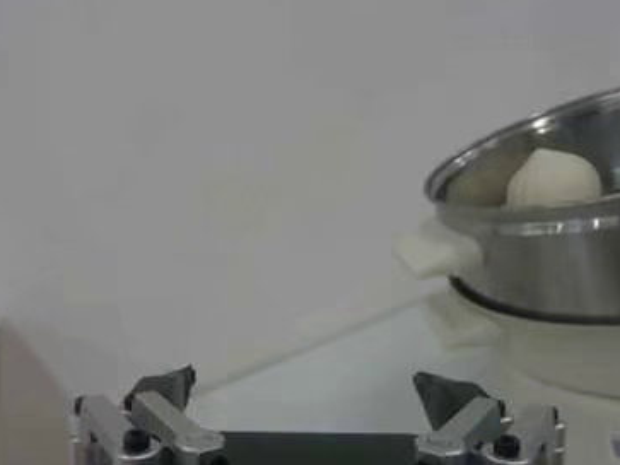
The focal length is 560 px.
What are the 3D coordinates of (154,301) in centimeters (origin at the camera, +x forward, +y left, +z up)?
(71.5, 20.1, -8.9)

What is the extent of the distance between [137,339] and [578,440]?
53.0cm

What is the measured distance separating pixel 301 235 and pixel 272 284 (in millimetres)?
75

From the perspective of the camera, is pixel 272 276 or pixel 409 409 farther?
pixel 272 276

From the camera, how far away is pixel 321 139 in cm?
69.7

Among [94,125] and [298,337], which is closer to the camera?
[94,125]

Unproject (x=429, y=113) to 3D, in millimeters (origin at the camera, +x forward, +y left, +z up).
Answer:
(707, -147, 147)

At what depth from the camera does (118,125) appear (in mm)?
662

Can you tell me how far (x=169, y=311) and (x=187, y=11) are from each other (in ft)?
1.206

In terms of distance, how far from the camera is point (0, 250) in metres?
0.675

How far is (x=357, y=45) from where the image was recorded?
0.677 metres

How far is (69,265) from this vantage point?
0.691 meters

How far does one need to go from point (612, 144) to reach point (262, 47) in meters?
0.386

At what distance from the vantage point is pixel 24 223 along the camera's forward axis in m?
0.672

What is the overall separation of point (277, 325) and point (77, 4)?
45.6cm

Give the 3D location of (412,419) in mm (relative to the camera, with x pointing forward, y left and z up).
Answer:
(548, -99, -182)

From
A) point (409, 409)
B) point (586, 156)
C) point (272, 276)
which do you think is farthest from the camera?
point (272, 276)

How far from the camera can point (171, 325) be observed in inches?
28.54

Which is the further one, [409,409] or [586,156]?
[409,409]

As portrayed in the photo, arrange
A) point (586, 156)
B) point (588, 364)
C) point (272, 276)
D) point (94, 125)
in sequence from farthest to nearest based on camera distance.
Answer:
point (272, 276), point (94, 125), point (586, 156), point (588, 364)

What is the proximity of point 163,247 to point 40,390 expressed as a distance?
0.848ft

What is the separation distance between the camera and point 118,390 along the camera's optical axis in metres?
0.737

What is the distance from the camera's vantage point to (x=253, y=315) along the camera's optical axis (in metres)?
0.736
